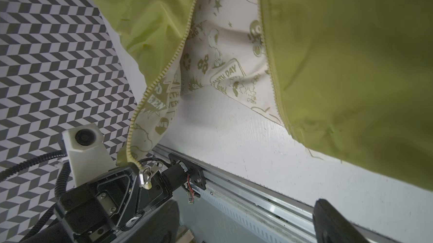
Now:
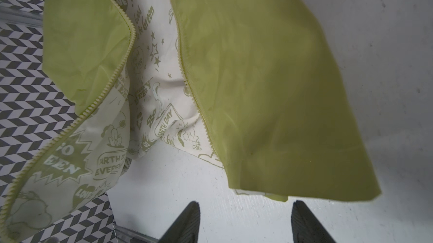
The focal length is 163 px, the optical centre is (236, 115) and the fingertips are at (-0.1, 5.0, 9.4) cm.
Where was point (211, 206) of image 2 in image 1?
[254, 147]
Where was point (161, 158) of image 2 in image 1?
[207, 100]
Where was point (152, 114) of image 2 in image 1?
[204, 60]
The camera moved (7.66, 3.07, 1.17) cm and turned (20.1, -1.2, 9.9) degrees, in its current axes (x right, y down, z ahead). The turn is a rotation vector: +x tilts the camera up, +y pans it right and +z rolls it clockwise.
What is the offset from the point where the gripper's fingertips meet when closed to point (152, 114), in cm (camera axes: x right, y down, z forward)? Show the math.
Same point in image 1: (204, 60)
Lens distortion: small
Corrected for the turn = (204, 60) rotated by (-20.1, 1.2, -9.9) degrees = (205, 125)
Disparity in x = 205 - 152 = 53 px
Pixels from centre = 205 - 236 = -31 px
Depth = (focal length · move right - pixels from centre · move ahead) / disparity = (163 · 7.66 - (-31) · 1.17) / 53 = (1248.58 - (-36.27)) / 53 = 1284.85 / 53 = 24.2 cm
Right of the camera = (x - centre x) · depth / focal length = (152 - 236) · 24.2 / 163 = -12.5 cm
Down from the camera = (y - centre y) · depth / focal length = (114 - 115) · 24.2 / 163 = -0.1 cm
From the fingertips = (right, down, depth) - fingertips = (-12.5, -0.1, 24.2) - (-0.1, 5.0, 9.4) = (-12.4, -5.1, 14.8) cm
Is that point where the fingertips would close? no
